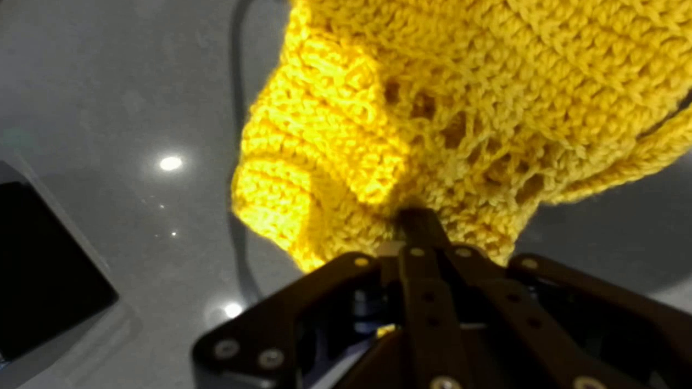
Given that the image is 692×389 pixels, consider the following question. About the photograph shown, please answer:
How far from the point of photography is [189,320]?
0.857 ft

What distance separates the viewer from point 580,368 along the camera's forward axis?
0.073 metres

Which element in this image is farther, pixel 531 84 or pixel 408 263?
pixel 531 84

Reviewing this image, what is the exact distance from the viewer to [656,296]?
0.590 feet

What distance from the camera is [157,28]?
0.727ft

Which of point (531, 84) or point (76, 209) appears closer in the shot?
point (531, 84)

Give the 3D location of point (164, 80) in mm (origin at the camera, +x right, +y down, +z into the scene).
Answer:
(-102, -64, 227)

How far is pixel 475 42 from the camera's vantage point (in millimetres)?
148

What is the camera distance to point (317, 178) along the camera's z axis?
16.7cm

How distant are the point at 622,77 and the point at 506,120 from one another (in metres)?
0.041

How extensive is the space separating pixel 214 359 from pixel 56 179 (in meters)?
0.252

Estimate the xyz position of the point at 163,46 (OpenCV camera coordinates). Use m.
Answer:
(-0.101, -0.082, 0.223)

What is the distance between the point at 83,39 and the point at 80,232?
124 mm

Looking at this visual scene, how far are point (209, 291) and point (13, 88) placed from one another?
183 mm

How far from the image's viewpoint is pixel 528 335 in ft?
0.277

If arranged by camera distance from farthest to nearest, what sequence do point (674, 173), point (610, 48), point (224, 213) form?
point (224, 213) > point (674, 173) > point (610, 48)

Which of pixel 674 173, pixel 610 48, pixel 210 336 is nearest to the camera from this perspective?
pixel 210 336

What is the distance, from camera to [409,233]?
0.471ft

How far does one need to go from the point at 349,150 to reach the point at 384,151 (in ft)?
0.048

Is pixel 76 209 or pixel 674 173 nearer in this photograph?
pixel 674 173

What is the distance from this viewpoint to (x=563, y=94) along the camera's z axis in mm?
147

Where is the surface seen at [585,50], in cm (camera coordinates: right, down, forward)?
(8.6, -5.2, 14.4)

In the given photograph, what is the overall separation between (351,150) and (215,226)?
0.385 ft
